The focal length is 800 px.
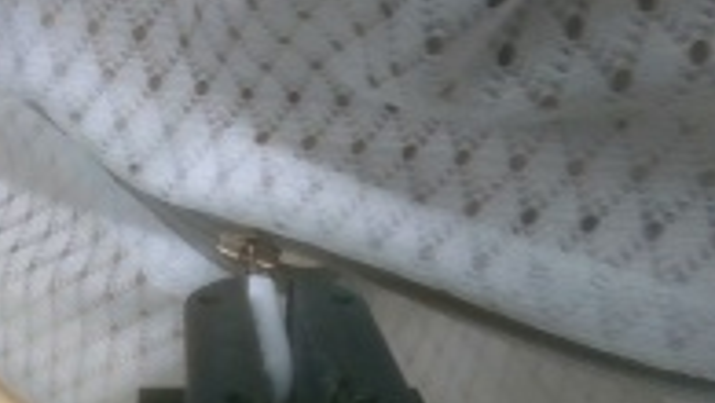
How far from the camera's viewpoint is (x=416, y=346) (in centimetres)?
17.1

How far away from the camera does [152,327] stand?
0.541ft

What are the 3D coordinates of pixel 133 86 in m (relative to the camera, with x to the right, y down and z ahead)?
(-0.038, -0.020, 0.132)

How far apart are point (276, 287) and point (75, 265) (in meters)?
0.074

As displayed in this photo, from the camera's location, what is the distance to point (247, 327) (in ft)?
0.305

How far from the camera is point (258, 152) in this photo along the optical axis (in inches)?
4.46

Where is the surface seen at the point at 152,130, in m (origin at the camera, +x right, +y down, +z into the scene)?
(-0.032, -0.011, 0.122)

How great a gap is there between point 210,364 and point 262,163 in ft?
0.123

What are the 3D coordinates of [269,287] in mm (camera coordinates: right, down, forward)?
(-13, 13, 115)

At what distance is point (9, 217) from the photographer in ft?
0.591

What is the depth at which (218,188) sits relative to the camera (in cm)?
11.6

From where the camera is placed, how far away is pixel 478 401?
0.172 meters

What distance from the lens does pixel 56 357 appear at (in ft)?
0.571

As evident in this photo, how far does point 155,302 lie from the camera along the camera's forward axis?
0.165 meters
